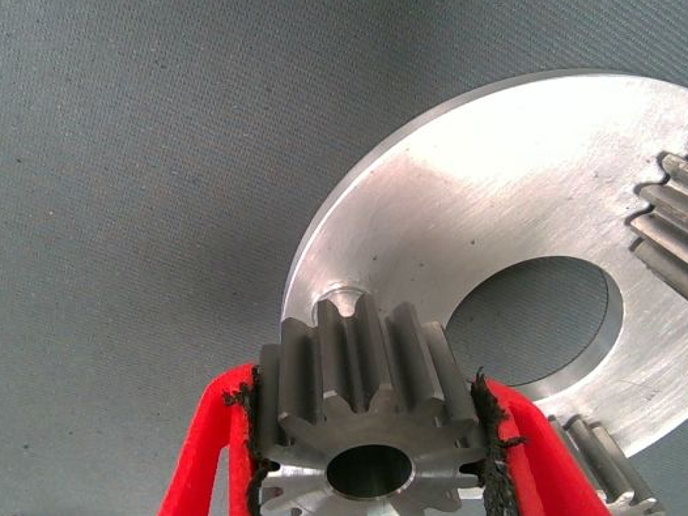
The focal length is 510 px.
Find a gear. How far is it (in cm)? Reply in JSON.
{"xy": [368, 430], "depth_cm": 8.0}
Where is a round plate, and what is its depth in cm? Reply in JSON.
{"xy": [522, 169], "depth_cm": 11.6}
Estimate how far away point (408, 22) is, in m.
0.107
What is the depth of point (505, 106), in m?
0.109
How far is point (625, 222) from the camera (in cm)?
12.5
